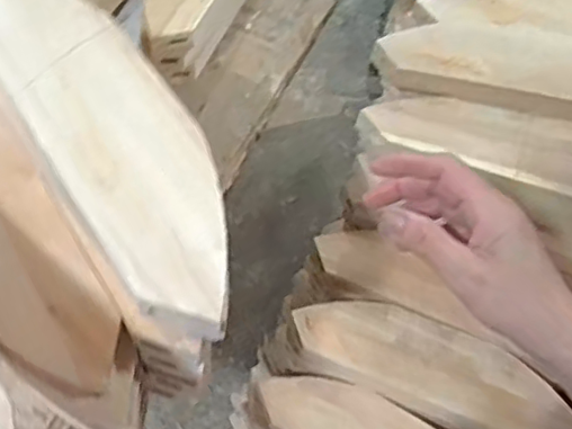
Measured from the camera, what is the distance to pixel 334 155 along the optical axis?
4.953 ft

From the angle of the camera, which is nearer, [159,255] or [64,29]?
[159,255]

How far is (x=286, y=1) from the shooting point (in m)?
0.861

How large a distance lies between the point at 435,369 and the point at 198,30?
461 millimetres

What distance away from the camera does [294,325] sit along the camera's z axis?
81.1 cm

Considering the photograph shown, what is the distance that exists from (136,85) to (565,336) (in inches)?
11.52

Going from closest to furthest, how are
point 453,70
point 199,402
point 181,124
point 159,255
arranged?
point 159,255, point 181,124, point 453,70, point 199,402

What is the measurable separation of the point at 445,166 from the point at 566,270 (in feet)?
1.558

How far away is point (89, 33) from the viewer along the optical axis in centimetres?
46.0

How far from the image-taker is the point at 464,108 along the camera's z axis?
78.6cm

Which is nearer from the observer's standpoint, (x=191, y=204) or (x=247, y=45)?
(x=191, y=204)

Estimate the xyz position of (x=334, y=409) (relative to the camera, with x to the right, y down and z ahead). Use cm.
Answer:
(5.1, 21.8, 78.3)

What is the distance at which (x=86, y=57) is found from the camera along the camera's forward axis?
44.5 centimetres

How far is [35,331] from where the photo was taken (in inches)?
17.45

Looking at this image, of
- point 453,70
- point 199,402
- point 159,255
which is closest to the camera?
point 159,255

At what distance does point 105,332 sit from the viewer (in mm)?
450

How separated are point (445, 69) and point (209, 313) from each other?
0.498 metres

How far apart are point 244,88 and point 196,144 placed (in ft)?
1.230

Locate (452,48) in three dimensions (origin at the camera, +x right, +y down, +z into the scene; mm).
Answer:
(178, -183, 768)

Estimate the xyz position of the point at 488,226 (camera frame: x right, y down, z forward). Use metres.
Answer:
(0.109, 0.006, 0.396)

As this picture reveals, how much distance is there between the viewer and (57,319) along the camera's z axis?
1.470 ft

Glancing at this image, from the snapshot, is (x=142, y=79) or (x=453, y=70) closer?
(x=142, y=79)

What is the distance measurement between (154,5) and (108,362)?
42.5cm
